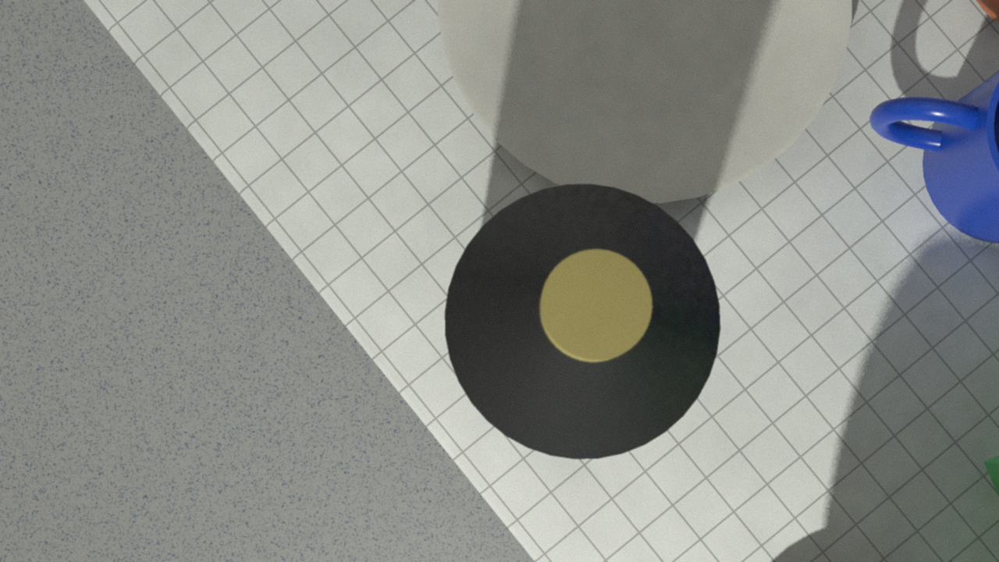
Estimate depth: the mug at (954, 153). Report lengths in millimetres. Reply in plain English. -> Measured from the camera, the mug at (954, 153) is 705 mm away.
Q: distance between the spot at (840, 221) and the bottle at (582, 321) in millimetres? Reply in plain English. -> From the spot at (840, 221) to the bottle at (582, 321) it is 345 mm.
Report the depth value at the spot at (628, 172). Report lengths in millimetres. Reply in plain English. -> Relative to the camera, the spot at (628, 172) sits at a depth of 741 mm.
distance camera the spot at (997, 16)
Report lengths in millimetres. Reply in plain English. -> Looking through the camera, the spot at (997, 16) is about 734 mm away.
